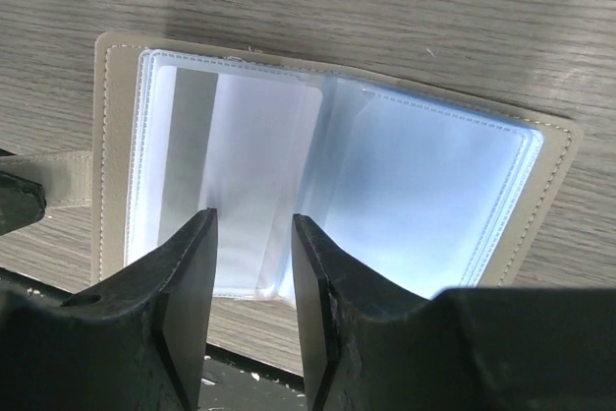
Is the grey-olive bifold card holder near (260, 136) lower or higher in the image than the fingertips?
In the image, the grey-olive bifold card holder near (260, 136) appears higher than the fingertips.

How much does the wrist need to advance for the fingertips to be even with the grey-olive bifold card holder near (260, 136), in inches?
Something like 0.7 in.

